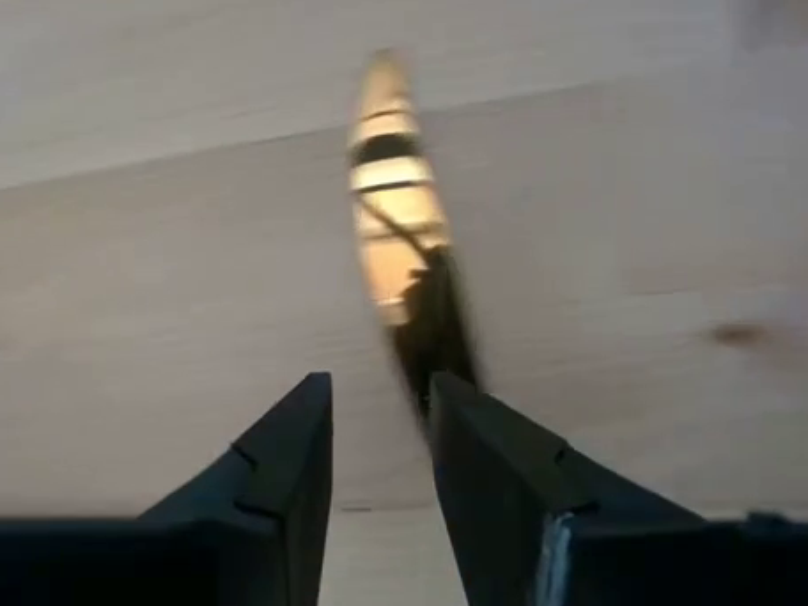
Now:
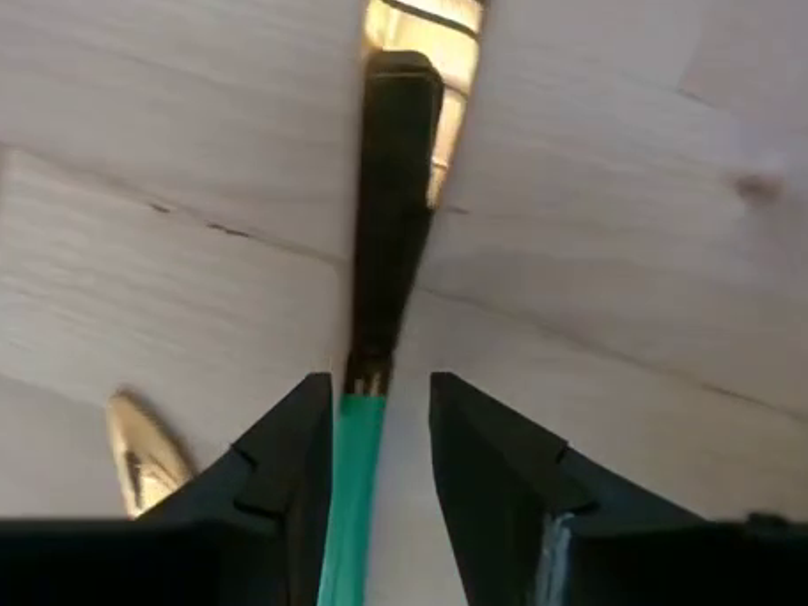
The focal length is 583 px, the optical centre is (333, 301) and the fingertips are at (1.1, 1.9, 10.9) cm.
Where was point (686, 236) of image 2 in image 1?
[700, 389]
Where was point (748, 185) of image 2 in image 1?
[725, 333]
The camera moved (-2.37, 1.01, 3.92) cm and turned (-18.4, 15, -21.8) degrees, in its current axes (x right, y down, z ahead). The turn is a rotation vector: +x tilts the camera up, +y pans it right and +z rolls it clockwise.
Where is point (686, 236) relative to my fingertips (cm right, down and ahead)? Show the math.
Same point in image 1: (700, 389)
Lens distortion: small
Corrected for the turn = (700, 389) rotated by (18.4, -15, 21.8) degrees = (493, 291)
Shift in x = 493 - 686 = -193 px
Pixels from centre = 493 - 333 = 160 px
Depth = (focal length × move right - pixels from centre × move ahead) / shift = (583 × (-2.37) - 160 × 3.92) / (-193) = (-1381.71 - 627.2) / (-193) = -2008.91 / (-193) = 10.4 cm
Right of the camera = (x - centre x) × depth / focal length = (686 - 333) × 10.4 / 583 = 6.3 cm
Down from the camera = (y - centre y) × depth / focal length = (236 - 301) × 10.4 / 583 = -1.2 cm
From the fingertips = (right, down, depth) - fingertips = (6.3, -1.2, 10.4) - (1.1, 1.9, 10.9) = (5.2, -3.1, -0.5) cm
Between the fingers? no
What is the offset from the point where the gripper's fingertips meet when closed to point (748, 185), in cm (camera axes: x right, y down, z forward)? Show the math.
Same point in image 1: (725, 333)
Lens distortion: small
Corrected for the turn = (725, 333) rotated by (18.4, -15, 21.8) degrees = (534, 255)
Shift in x = 534 - 748 = -214 px
Pixels from centre = 534 - 333 = 201 px
Depth = (focal length × move right - pixels from centre × move ahead) / shift = (583 × (-2.37) - 201 × 3.92) / (-214) = (-1381.71 - 787.92) / (-214) = -2169.63 / (-214) = 10.1 cm
Right of the camera = (x - centre x) × depth / focal length = (748 - 333) × 10.1 / 583 = 7.2 cm
Down from the camera = (y - centre y) × depth / focal length = (185 - 301) × 10.1 / 583 = -2.0 cm
From the fingertips = (right, down, depth) - fingertips = (7.2, -2.0, 10.1) - (1.1, 1.9, 10.9) = (6.1, -3.9, -0.8) cm
Between the fingers? no
